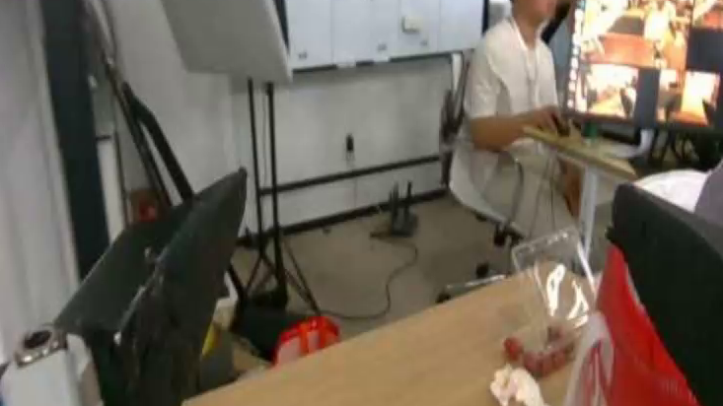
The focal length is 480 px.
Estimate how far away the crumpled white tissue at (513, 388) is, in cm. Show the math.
Physical size ~ 7.1 cm
Opposite edges: (492, 380), (544, 400)
Apparent size = sqrt((544 - 492)**2 + (400 - 380)**2) = 56 px
Depth = focal length * physical size / apparent size = 480 * 7.1 / 56 = 60.9 cm
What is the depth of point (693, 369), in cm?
9.9
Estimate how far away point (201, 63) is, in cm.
174.0
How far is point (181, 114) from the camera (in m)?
2.670
